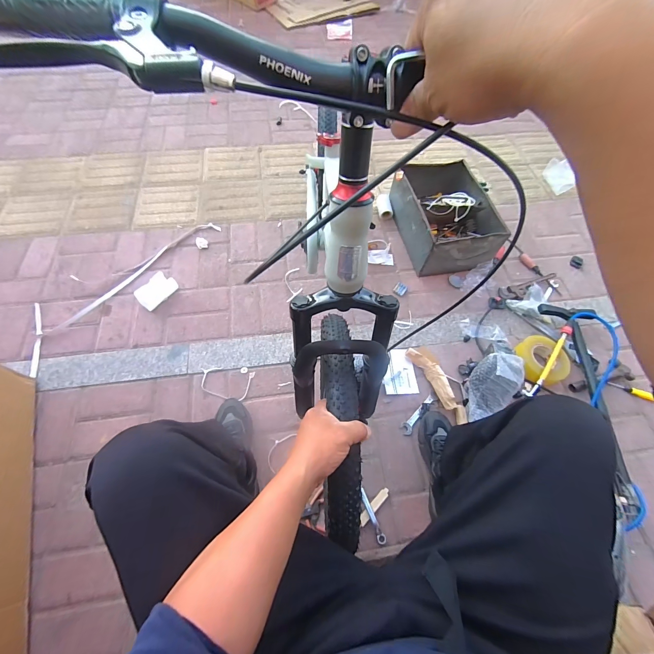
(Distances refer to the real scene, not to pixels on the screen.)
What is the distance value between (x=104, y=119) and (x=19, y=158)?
15.39 inches

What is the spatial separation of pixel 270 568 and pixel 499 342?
887mm

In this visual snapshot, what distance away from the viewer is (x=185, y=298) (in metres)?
1.029

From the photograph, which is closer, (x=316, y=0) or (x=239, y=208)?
(x=239, y=208)

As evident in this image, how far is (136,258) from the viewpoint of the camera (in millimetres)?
1098

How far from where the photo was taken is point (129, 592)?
1.128 feet

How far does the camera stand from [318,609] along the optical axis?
1.214 ft

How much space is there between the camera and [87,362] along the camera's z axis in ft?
2.983

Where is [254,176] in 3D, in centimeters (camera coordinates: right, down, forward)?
(-30.4, -63.2, 131.8)

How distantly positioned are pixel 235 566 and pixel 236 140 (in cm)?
159.9

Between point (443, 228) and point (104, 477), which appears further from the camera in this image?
point (443, 228)

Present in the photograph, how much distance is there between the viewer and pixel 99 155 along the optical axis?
1.345 meters

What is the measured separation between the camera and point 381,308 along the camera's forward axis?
0.443 m

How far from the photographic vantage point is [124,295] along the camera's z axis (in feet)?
3.343

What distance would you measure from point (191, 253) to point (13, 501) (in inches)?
31.48

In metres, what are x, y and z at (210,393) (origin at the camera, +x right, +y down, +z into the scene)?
(-0.329, 0.188, 0.891)

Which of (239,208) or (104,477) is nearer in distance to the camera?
(104,477)

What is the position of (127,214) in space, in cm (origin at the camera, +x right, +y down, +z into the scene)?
(-76.5, -43.2, 120.6)

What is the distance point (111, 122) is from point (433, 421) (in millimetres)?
1855

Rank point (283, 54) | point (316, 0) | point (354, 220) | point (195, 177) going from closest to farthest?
point (283, 54), point (354, 220), point (195, 177), point (316, 0)

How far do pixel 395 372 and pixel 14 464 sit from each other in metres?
0.959

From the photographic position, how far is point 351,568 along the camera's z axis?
1.509 feet

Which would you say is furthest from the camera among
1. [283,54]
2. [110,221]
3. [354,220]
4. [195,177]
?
[195,177]
